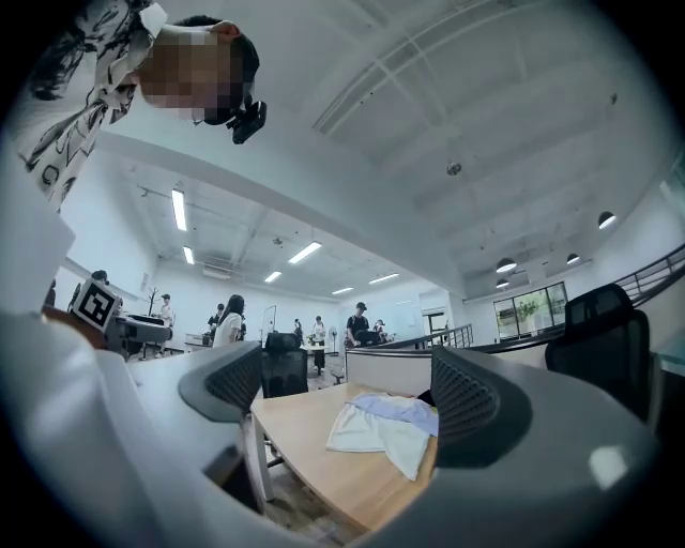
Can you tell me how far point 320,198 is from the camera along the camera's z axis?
4.674 ft

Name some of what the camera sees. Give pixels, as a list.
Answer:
- shirt (384, 425)

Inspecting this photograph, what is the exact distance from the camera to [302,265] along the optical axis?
5.781 meters

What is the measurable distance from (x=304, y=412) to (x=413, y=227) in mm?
3089

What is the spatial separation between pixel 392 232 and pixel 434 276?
167.1 centimetres

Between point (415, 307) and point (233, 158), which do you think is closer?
point (233, 158)

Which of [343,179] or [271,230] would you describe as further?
[271,230]

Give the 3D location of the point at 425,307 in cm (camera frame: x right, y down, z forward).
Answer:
(272.6, 128.9, 494.2)

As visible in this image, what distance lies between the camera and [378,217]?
2.041 m

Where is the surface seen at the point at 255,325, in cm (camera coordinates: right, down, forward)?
(-302.3, 198.4, 505.7)

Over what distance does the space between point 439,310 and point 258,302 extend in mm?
6144

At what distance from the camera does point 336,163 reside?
174.4cm

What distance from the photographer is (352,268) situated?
599.4 cm

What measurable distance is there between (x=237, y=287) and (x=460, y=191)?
6962 millimetres

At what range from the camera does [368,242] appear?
1875 millimetres

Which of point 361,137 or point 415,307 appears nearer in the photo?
point 361,137

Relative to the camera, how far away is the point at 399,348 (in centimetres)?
178.2

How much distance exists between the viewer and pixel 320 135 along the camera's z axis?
1.675m
